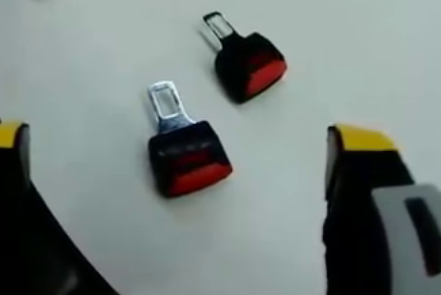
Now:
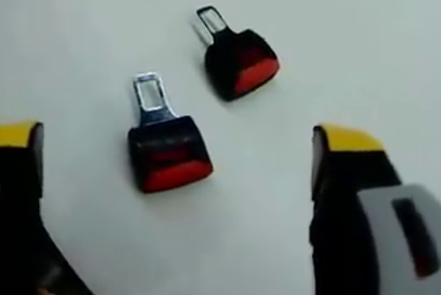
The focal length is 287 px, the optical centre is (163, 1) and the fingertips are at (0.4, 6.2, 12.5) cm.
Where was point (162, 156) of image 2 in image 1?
[184, 162]
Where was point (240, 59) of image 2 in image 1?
[249, 62]
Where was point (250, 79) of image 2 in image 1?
[259, 81]
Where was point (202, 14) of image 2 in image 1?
[209, 20]
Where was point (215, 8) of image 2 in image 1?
[220, 14]
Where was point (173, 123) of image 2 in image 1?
[190, 128]
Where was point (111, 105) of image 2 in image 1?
[126, 115]
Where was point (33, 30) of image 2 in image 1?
[41, 46]
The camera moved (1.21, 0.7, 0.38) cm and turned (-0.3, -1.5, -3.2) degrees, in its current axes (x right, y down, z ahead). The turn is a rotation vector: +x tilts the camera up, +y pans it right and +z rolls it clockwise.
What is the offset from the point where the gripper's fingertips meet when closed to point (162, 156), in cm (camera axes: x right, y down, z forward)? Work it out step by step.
Same point in image 1: (184, 162)
Lens distortion: significant, but it mostly cancels in the depth
Without the rotation = (184, 162) rotated by (0.3, 1.5, 3.2) degrees = (183, 161)
Disparity in x = 183 - 162 = 21 px
Pixels from centre = 183 - 163 = 20 px
Depth = (focal length · move right - pixels from centre · move ahead) / disparity = (287 · 1.21 - 20 · 0.38) / 21 = (347.27 - 7.6) / 21 = 339.67 / 21 = 16.2 cm
Right of the camera ≈ -0.1 cm
Down from the camera ≈ 9.8 cm
From the fingertips = (right, down, depth) - fingertips = (-0.1, 9.8, 16.2) - (0.4, 6.2, 12.5) = (-0.5, 3.6, 3.7) cm
Between the fingers? no
